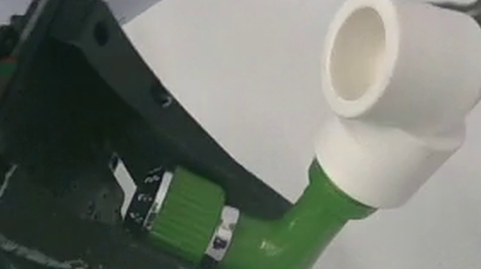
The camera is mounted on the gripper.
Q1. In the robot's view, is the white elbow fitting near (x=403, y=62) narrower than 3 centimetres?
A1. no

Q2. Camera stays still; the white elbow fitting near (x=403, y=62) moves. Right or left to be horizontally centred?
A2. left

